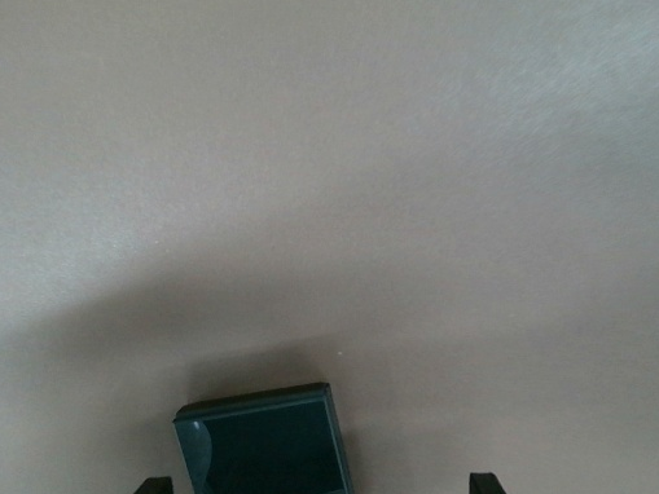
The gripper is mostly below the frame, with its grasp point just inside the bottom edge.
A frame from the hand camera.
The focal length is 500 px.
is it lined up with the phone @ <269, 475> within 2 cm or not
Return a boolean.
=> false
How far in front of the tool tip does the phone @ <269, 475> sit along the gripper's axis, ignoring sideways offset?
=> The remaining forward travel before the fingers are even with the phone @ <269, 475> is 5.8 cm.
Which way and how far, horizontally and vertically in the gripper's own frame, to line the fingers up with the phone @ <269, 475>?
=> Aligning the claw with the phone @ <269, 475> in the gripper's own frame takes 2.7 cm to the left and 2.5 cm down.
